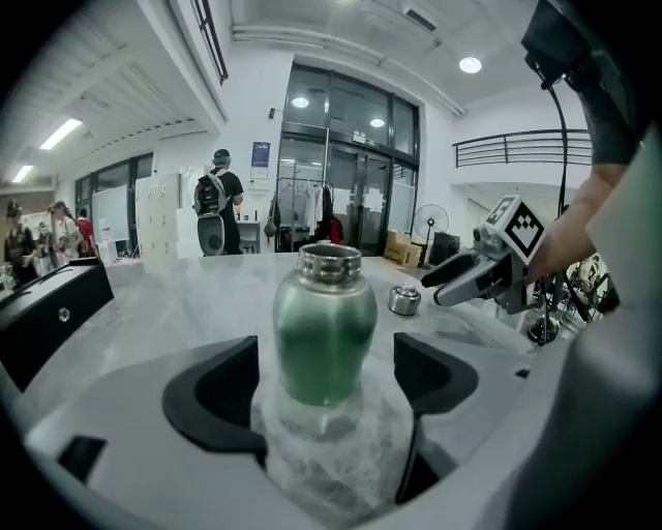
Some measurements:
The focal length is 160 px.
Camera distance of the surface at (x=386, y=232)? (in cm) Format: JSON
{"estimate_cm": 379.5}
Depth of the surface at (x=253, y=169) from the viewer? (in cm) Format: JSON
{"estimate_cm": 233.4}
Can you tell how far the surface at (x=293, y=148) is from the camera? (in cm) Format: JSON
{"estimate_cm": 268.5}
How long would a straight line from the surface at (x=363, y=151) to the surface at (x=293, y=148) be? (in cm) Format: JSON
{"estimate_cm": 156.9}
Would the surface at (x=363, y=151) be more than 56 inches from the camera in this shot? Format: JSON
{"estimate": true}
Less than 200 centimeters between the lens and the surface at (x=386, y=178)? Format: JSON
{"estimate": false}
